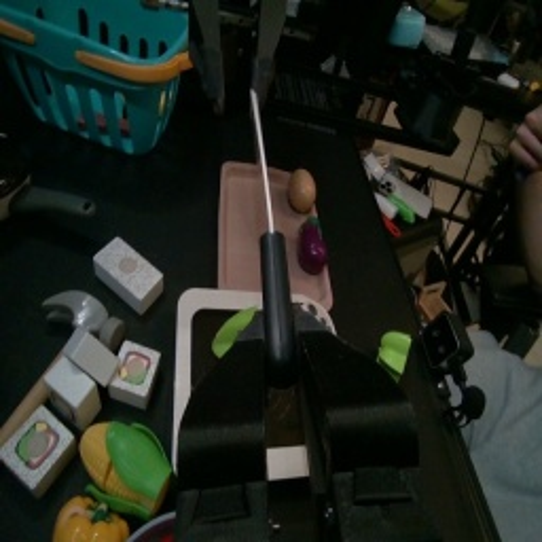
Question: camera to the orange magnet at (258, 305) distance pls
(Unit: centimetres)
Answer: I don't see the orange magnet anywhere in the frame.

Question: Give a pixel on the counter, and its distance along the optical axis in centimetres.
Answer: (128, 202), 41.8 cm

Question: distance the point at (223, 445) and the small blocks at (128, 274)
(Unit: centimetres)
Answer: 30.4 cm

